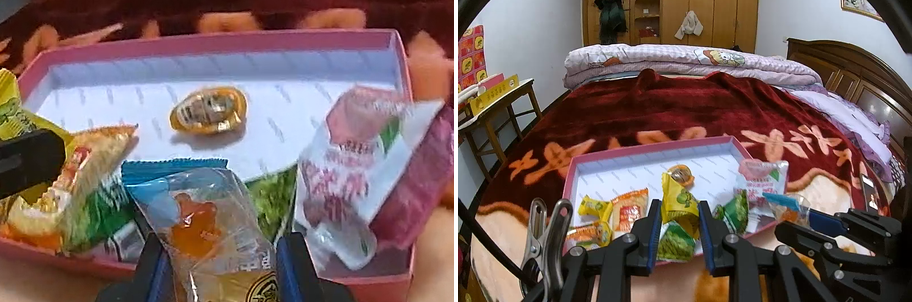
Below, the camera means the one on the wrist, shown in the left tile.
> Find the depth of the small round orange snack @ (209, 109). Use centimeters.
27.1
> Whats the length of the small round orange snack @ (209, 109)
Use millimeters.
47
